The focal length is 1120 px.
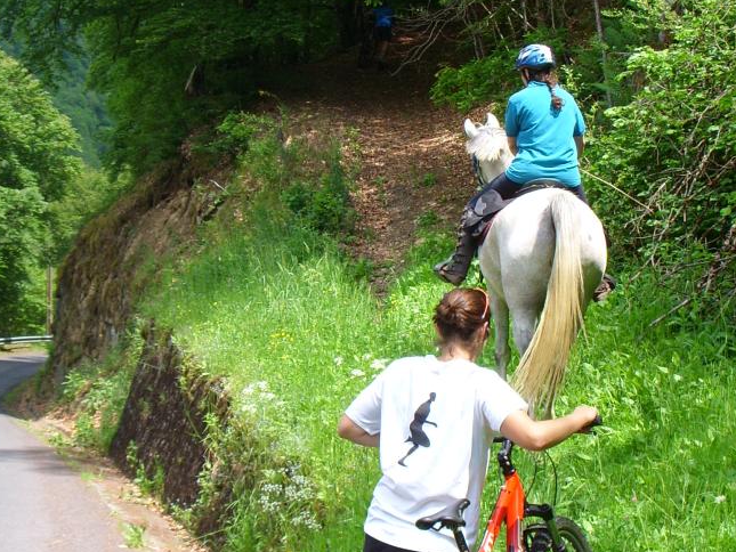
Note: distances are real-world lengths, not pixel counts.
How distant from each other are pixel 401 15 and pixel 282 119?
5.00 metres

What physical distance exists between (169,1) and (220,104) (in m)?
2.64

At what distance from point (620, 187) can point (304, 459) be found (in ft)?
13.5

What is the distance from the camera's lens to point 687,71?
10.3 metres

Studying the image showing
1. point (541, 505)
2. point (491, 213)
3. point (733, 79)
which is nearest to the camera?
point (541, 505)

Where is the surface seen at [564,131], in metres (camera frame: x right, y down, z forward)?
(1.37, -1.01, 7.74)

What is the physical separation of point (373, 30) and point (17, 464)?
14.5 m

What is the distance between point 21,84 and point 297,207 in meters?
56.9

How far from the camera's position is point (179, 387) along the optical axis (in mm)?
15229

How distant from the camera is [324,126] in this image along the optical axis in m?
23.6

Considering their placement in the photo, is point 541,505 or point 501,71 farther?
point 501,71

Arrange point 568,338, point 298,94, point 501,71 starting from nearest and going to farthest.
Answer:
point 568,338 → point 501,71 → point 298,94

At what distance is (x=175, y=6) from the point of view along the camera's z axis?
2503 cm

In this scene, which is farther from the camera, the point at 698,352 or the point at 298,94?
the point at 298,94

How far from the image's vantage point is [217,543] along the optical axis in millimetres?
11296

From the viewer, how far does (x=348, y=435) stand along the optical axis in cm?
472

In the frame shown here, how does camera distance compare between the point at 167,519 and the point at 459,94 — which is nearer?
the point at 167,519

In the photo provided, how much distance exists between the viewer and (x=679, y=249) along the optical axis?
32.8 ft

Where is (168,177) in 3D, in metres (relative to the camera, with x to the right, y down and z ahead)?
(-4.82, -2.39, 27.16)

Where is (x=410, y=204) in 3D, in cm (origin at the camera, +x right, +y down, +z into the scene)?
(73, -123, 1916)

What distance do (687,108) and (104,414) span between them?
44.1 ft

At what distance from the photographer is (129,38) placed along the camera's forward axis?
26793mm

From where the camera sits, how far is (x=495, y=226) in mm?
7654
